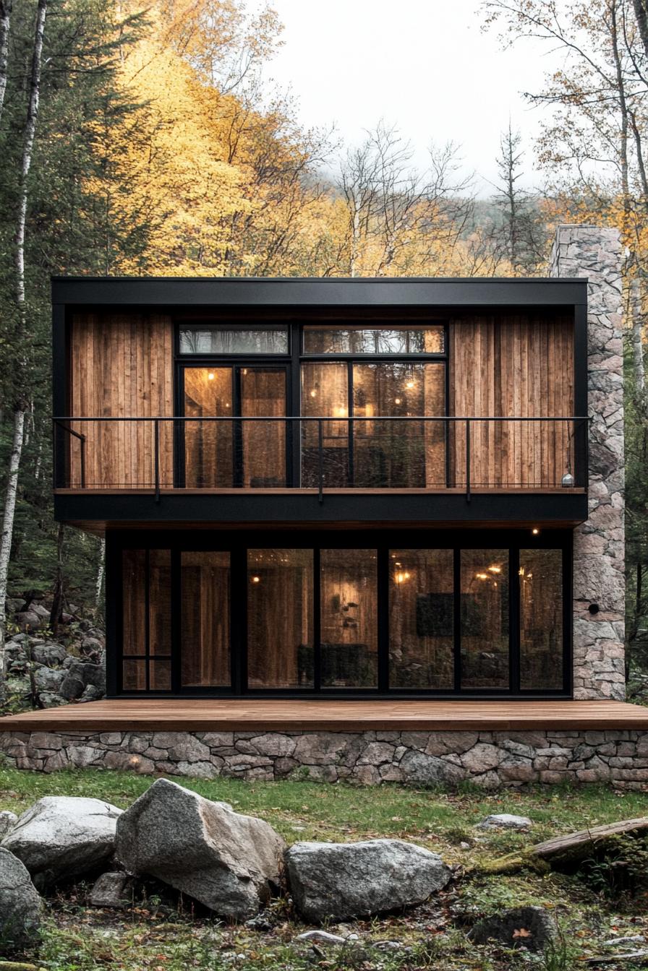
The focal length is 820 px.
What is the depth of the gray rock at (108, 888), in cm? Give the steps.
Edge pixels: (88, 896), (132, 896)
True span ≈ 30.1 cm
Apparent span = 132 - 88 = 44 px
Depth = focal length · true span / apparent span = 820 · 30.1 / 44 = 561.0 cm
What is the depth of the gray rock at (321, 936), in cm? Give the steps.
Edge pixels: (297, 935), (346, 940)
True span ≈ 29.6 cm
Apparent span = √((346 - 297)² + (940 - 935)²) = 49 px
Depth = focal length · true span / apparent span = 820 · 29.6 / 49 = 495.3 cm
